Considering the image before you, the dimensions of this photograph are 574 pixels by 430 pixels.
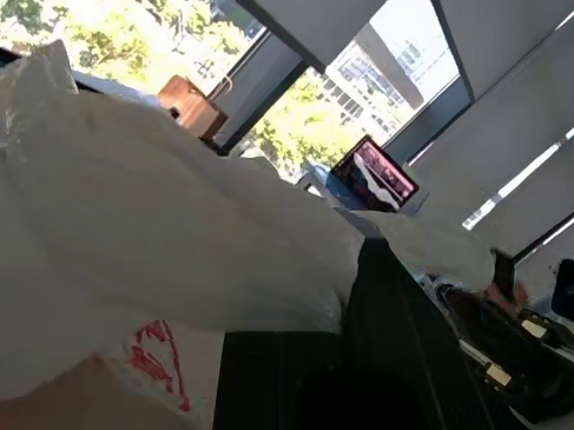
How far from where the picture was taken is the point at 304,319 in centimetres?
6.5

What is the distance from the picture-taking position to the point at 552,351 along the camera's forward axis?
30.1 cm

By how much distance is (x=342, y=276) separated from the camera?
0.215 ft

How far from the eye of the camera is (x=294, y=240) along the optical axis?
0.218 ft

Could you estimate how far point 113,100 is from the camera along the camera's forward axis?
8.3 centimetres

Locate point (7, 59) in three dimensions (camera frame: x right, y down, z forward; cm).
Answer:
(-33.3, -18.6, 53.6)

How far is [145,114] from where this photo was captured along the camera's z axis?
75 mm

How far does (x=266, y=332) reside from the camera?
0.062 meters

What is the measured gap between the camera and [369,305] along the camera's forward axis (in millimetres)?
64

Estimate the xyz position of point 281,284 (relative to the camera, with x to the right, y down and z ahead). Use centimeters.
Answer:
(-0.1, 1.0, 6.5)

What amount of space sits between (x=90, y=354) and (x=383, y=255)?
7.1cm

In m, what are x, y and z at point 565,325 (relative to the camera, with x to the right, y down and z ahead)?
(0.181, 0.072, 0.313)

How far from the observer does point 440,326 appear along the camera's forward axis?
66 mm
